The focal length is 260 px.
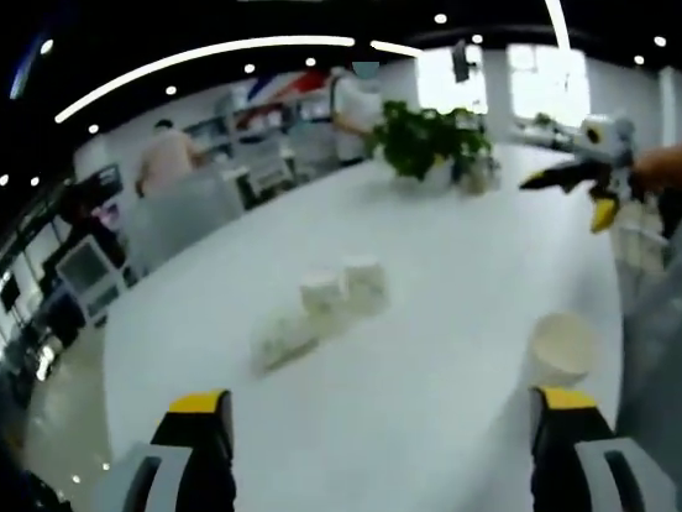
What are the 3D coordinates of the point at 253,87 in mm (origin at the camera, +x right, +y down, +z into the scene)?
(-1928, -3553, 4489)

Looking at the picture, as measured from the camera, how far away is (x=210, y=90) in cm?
391.7

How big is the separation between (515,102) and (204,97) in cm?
601.1

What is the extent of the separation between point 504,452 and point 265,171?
2778mm

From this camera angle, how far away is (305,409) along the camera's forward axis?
0.875 ft

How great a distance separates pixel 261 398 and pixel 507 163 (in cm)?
128.6

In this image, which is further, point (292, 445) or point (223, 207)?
point (223, 207)

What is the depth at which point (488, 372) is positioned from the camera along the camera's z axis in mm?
245

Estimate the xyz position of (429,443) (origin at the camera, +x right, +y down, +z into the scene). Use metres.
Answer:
(0.082, 0.182, 0.198)

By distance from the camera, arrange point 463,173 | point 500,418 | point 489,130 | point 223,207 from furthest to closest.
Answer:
1. point 489,130
2. point 223,207
3. point 463,173
4. point 500,418

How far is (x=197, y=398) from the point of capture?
0.278 ft

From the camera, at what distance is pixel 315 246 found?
61.5cm

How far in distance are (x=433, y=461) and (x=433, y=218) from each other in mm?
544

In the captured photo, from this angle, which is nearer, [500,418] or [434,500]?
[434,500]

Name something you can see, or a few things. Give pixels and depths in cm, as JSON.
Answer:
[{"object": "single paper cup", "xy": [562, 346], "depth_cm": 15.6}]

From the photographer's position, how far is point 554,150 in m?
2.050

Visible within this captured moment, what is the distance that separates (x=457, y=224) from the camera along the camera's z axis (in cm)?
56.6

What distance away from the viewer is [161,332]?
466 mm
